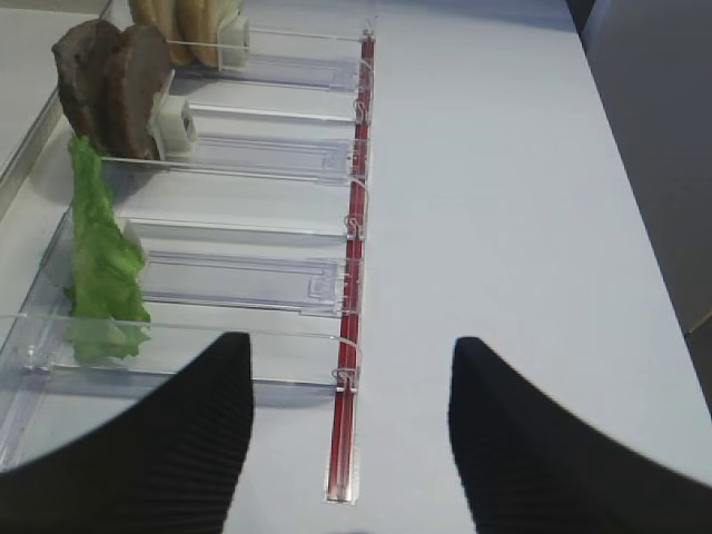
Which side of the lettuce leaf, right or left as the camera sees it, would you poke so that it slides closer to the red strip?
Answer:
left
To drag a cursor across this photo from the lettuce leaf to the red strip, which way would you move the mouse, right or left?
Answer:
right
